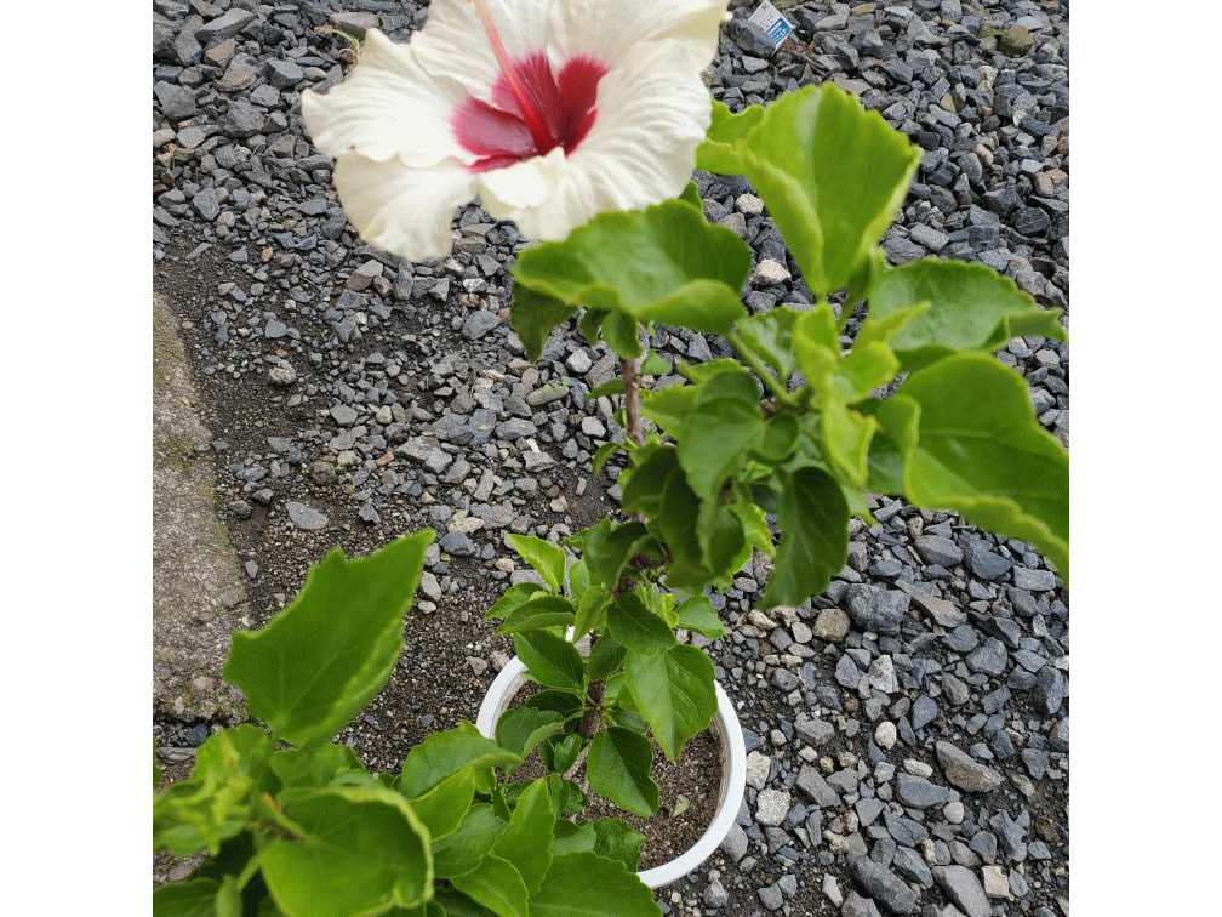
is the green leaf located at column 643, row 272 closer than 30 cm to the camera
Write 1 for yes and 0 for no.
0

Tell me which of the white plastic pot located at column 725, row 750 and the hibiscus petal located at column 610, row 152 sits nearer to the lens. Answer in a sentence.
The hibiscus petal is the nearer one.

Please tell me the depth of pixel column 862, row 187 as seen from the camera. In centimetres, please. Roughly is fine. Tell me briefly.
Somewhere near 53 cm.

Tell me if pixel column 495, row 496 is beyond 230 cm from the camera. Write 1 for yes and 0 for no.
0

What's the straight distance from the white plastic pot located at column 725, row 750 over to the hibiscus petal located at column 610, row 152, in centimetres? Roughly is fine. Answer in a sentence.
That's roughly 47 cm.

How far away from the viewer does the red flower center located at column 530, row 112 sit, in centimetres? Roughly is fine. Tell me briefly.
Somewhere near 57 cm.

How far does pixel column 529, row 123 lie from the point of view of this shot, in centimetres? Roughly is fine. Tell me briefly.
Somewhere near 57 cm.

